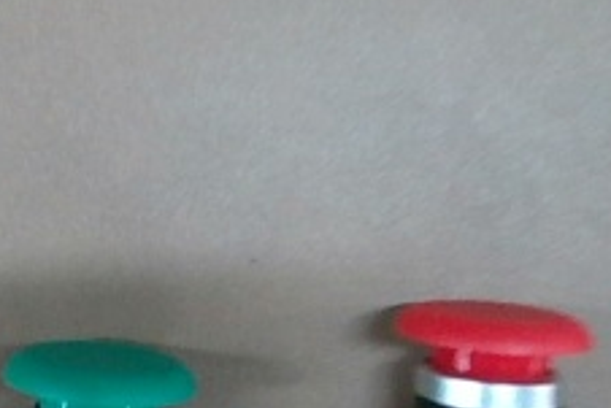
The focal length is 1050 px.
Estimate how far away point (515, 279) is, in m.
0.226
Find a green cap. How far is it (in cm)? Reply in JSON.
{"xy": [95, 385], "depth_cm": 19.9}
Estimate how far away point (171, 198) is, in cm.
22.9
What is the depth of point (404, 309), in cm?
21.6
